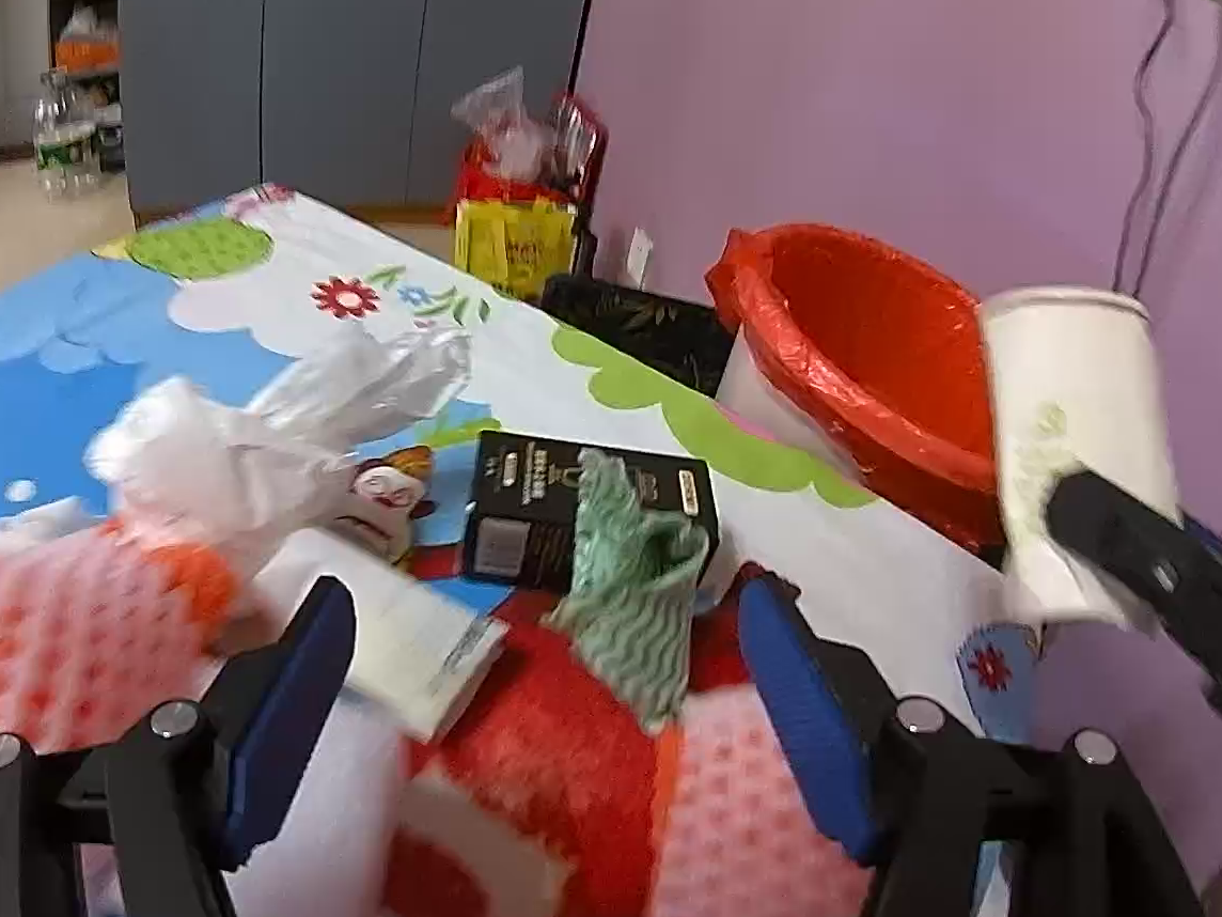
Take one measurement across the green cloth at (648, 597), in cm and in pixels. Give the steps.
Physical size ≈ 3.7 cm
Edge pixels: (570, 581), (695, 607)
Size in the image = √((695 - 570)² + (607 - 581)²) = 128 px
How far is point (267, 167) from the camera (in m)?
1.56
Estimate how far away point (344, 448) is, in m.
0.21
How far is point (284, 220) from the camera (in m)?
0.41
